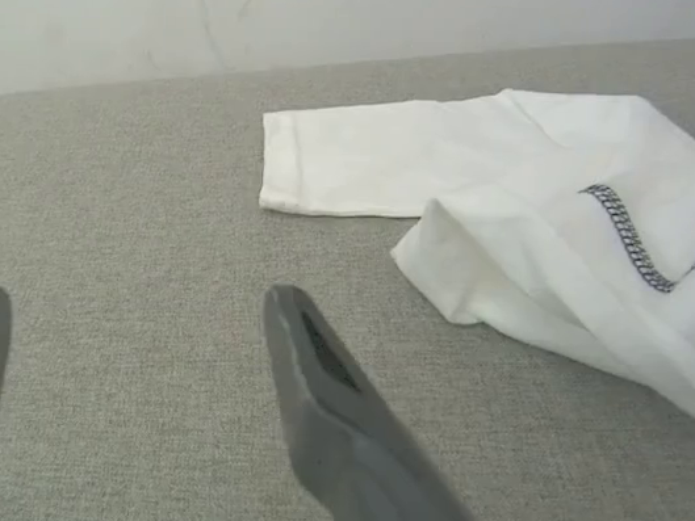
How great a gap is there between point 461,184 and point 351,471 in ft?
0.79

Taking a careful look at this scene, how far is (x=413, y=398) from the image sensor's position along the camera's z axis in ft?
0.74

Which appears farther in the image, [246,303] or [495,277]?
[246,303]

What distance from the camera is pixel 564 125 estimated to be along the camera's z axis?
13.35 inches

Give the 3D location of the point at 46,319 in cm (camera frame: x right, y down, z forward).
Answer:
(-12.3, 2.5, 24.8)

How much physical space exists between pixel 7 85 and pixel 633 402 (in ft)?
1.94

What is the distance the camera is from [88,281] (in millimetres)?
265

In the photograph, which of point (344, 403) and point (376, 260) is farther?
point (376, 260)

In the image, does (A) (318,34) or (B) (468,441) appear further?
(A) (318,34)

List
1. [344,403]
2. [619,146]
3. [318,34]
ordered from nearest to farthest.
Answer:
1. [344,403]
2. [619,146]
3. [318,34]

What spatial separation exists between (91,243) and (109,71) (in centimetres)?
36.3

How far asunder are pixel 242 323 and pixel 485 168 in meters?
0.14

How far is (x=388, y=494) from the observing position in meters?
0.07

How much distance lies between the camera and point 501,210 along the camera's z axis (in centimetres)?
20.2

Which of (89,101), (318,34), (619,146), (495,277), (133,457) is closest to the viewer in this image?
(133,457)

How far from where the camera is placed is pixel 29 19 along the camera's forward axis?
0.54 meters

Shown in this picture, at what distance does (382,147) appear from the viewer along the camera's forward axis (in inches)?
13.11

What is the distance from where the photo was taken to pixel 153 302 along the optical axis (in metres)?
0.26

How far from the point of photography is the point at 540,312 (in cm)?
22.5

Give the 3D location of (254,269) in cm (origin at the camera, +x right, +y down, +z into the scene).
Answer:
(-3.8, 0.4, 26.9)

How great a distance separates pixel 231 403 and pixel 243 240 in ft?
0.28

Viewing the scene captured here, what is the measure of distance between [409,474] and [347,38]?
1.829 ft

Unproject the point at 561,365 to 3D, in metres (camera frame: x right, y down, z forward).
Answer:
(0.068, 0.035, 0.239)
